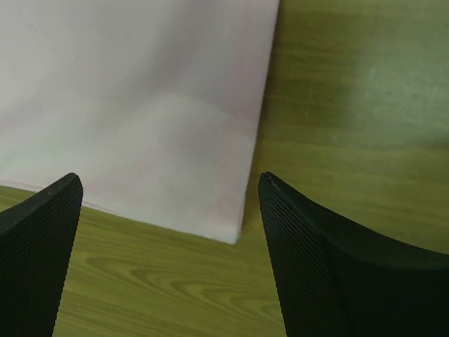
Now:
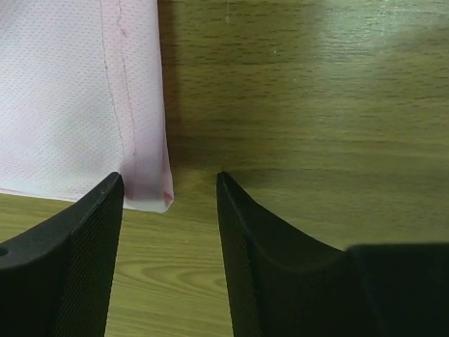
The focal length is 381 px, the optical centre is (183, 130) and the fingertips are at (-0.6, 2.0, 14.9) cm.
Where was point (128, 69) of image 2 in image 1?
[231, 137]
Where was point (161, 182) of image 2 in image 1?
[235, 220]
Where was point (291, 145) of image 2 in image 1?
[339, 203]
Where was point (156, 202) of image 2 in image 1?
[228, 234]
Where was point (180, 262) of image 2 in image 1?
[235, 286]
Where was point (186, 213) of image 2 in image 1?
[249, 246]
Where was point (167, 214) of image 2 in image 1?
[234, 245]
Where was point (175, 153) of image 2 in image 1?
[250, 198]
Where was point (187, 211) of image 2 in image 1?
[250, 245]
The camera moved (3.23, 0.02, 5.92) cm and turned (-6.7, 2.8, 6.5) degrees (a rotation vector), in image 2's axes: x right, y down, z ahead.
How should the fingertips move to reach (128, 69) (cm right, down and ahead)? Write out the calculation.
Match in image 1: (231, 137)
Lens distortion: small
Corrected for the turn = (231, 137) rotated by (6.7, -2.8, -6.5) degrees = (210, 88)
Disparity in x = 210 - 128 = 82 px
Pixels from centre = 210 - 183 = 27 px
Depth = (focal length * move right - pixels from centre * move ahead) / disparity = (381 * 3.23 - 27 * 5.92) / 82 = (1230.63 - 159.84) / 82 = 1070.79 / 82 = 13.1 cm
Right of the camera = (x - centre x) * depth / focal length = (128 - 183) * 13.1 / 381 = -1.9 cm
Down from the camera = (y - centre y) * depth / focal length = (69 - 130) * 13.1 / 381 = -2.1 cm
Offset = (right, down, depth) - fingertips = (-1.9, -2.1, 13.1) - (-0.6, 2.0, 14.9) = (-1.3, -4.1, -1.8) cm
Would closing now pinch that exact spot? no
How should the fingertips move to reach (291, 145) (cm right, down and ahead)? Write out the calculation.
Match in image 1: (339, 203)
Lens distortion: small
Corrected for the turn = (339, 203) rotated by (6.7, -2.8, -6.5) degrees = (320, 140)
Disparity in x = 320 - 291 = 29 px
Pixels from centre = 320 - 183 = 137 px
Depth = (focal length * move right - pixels from centre * move ahead) / disparity = (381 * 3.23 - 137 * 5.92) / 29 = (1230.63 - 811.04) / 29 = 419.59 / 29 = 14.5 cm
Right of the camera = (x - centre x) * depth / focal length = (291 - 183) * 14.5 / 381 = 4.1 cm
Down from the camera = (y - centre y) * depth / focal length = (145 - 130) * 14.5 / 381 = 0.6 cm
Offset = (right, down, depth) - fingertips = (4.1, 0.6, 14.5) - (-0.6, 2.0, 14.9) = (4.7, -1.4, -0.4) cm
Would closing now pinch that exact spot? maybe
